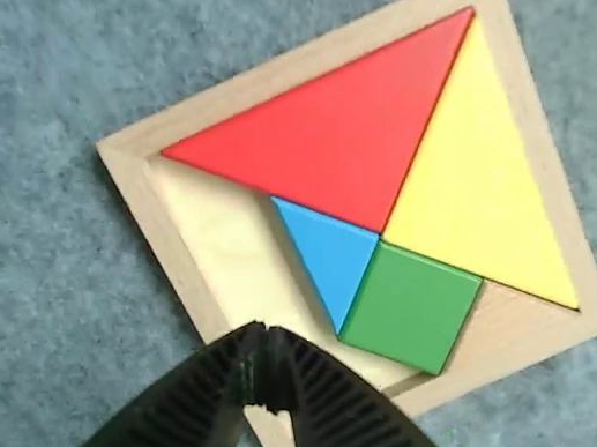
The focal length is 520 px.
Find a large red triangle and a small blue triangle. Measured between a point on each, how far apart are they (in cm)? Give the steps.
Large red triangle: pixel (335, 135), depth ≈ 14.7 cm
Small blue triangle: pixel (333, 251), depth ≈ 15.5 cm
Offset across the image ≈ 3.3 cm
Depth offset = 15.5 − 14.7 = 0.8 cm
Total distance = √(offset across the image² + depth offset²) = √(3.3² + 0.8²) = 3.4 cm
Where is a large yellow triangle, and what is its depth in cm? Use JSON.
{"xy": [478, 199], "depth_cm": 15.4}
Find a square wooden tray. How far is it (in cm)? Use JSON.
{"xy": [218, 241], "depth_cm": 15.9}
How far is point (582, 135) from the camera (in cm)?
16.3
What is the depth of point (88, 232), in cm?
15.8
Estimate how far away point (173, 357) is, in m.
0.170
